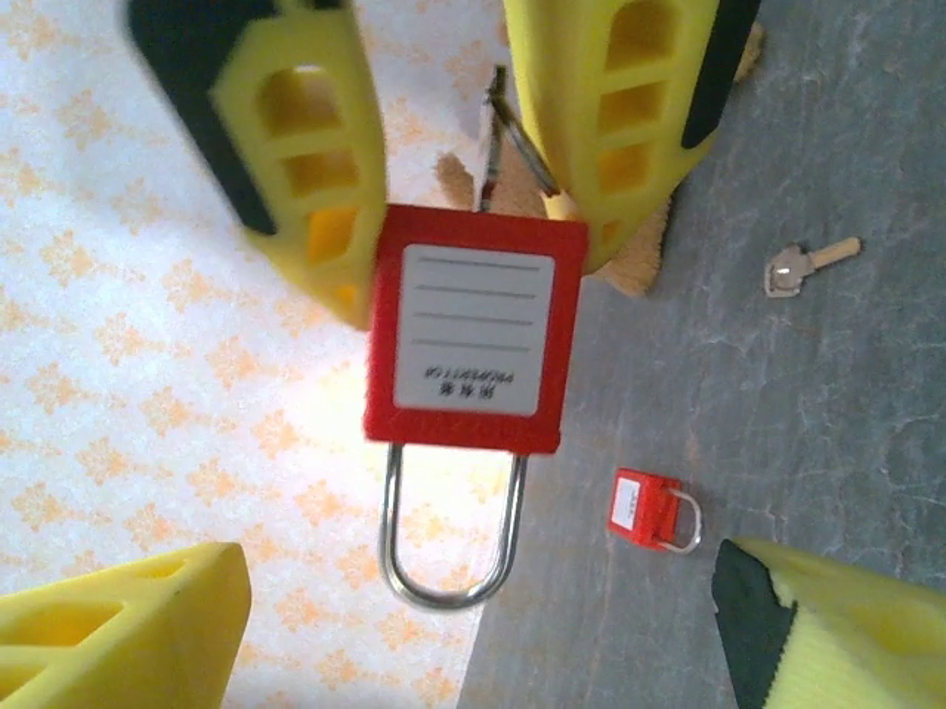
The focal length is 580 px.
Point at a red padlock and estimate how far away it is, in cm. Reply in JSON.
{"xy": [645, 498], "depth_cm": 31.5}
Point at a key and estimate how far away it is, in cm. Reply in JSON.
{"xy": [793, 265], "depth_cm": 25.9}
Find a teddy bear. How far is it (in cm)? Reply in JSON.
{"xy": [631, 272], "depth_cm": 40.7}
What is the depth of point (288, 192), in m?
0.087
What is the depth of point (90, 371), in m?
0.631
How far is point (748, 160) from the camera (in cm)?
32.3
